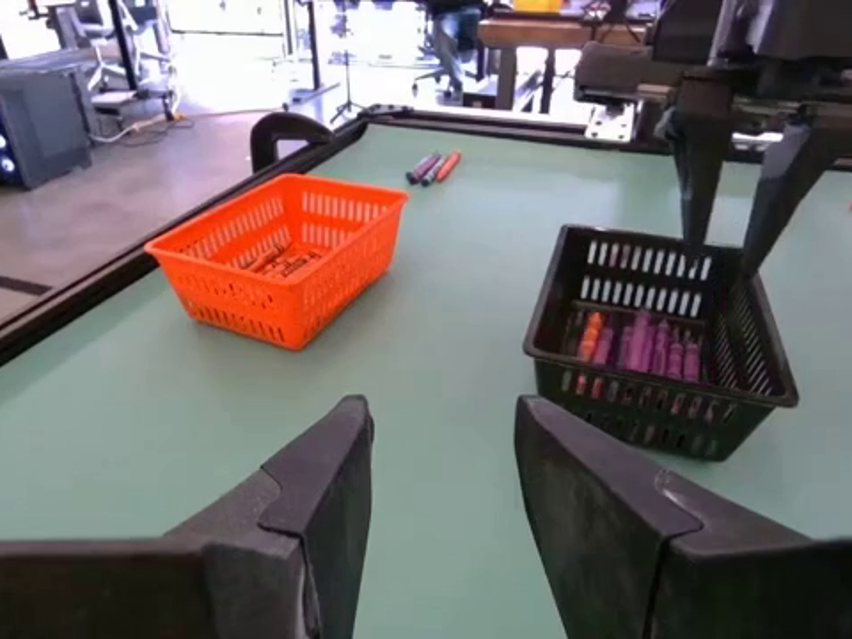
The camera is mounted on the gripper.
Q: Tell me which of the purple crayon near x=662, y=327 and the orange bin near x=327, y=220 is more distant from the lens.
A) the purple crayon B) the orange bin
A: B
Q: I'd like to know the width of the orange bin near x=327, y=220.
A) 0.174 metres B) 0.081 metres
A: A
